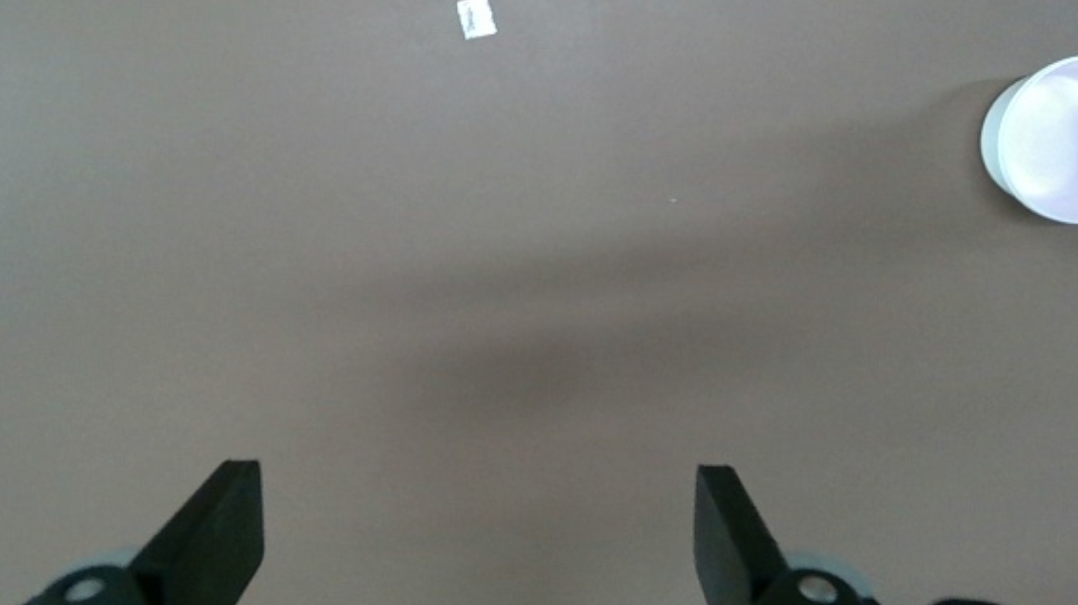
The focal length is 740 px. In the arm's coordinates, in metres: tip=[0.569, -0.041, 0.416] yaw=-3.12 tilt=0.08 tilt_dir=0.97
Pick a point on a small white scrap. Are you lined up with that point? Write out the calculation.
Small white scrap: pixel (477, 23)
Where the gripper would land: (540, 198)
Gap right in the image ≈ -0.046 m
Gap up in the image ≈ 0.136 m
Image right, in the arm's axes = (cos(yaw), sin(yaw)) = (cos(-3.12), sin(-3.12)) = (-1.000, -0.022)
Image up, in the arm's axes = (-sin(yaw), cos(yaw)) = (0.022, -1.000)
Move = gap right × image right + gap up × image up = -0.046 × (-1.000, -0.022) + 0.136 × (0.022, -1.000) = (0.049, -0.135) m
New position = tip + move = (0.569, -0.041) + (0.049, -0.135) = (0.618, -0.176) m
Length of the move = √(0.049² + (-0.135)²) = 0.144 m
Lined up (within 0.02 m)? 0.144 ≥ 0.02, so no
